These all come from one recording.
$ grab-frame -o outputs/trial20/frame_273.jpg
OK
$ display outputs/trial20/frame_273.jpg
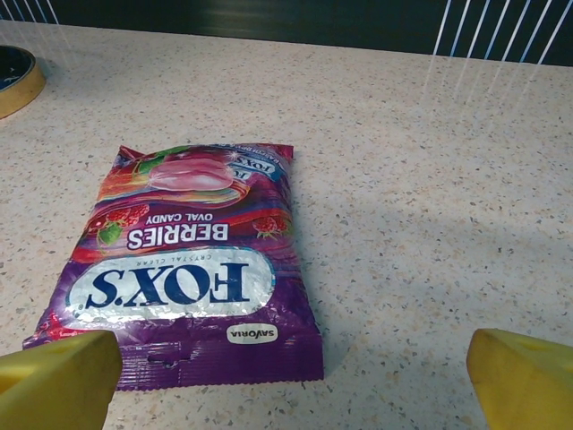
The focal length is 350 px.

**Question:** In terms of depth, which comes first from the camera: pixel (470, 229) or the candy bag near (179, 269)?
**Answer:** candy bag near (179, 269)

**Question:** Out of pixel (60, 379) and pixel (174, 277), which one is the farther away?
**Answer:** pixel (174, 277)

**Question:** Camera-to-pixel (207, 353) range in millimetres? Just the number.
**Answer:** 159

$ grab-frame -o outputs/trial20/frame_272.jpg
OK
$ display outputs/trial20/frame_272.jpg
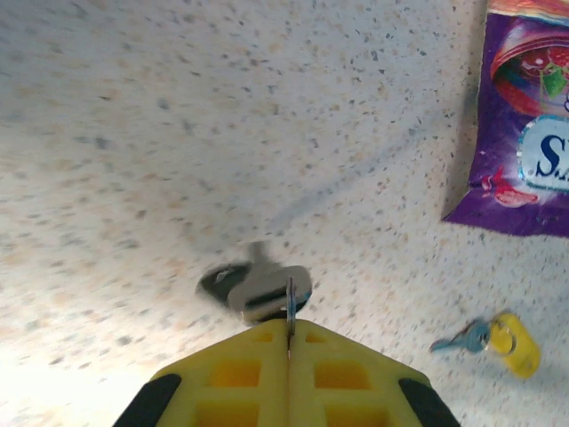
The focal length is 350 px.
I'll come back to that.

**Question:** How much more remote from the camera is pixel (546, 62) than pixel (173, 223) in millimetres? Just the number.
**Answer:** 24

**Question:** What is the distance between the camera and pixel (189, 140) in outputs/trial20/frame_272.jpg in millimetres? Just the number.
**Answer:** 135

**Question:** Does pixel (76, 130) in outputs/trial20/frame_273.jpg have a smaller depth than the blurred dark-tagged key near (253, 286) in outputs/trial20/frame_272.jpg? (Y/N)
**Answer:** N.

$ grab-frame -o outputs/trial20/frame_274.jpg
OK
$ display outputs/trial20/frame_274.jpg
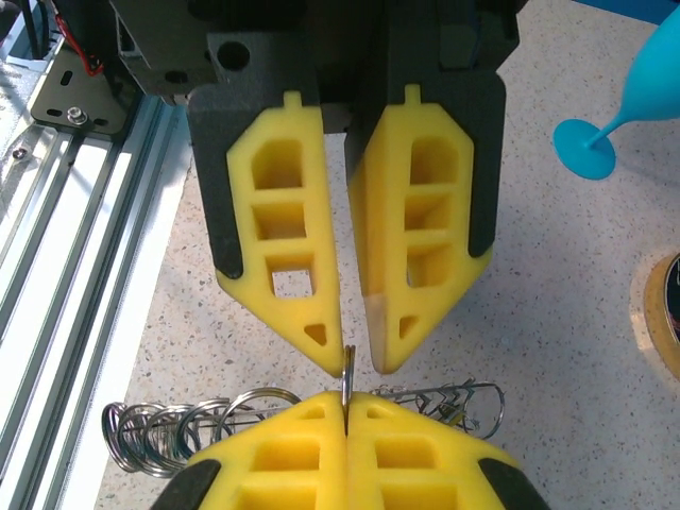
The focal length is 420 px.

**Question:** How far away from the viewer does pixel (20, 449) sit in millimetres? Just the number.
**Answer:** 255

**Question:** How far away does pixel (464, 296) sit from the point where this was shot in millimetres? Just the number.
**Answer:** 353

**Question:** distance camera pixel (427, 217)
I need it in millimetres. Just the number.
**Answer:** 100

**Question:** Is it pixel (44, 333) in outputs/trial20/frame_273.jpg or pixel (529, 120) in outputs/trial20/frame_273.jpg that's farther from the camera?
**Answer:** pixel (529, 120) in outputs/trial20/frame_273.jpg

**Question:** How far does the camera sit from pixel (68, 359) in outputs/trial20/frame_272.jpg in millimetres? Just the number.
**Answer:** 124

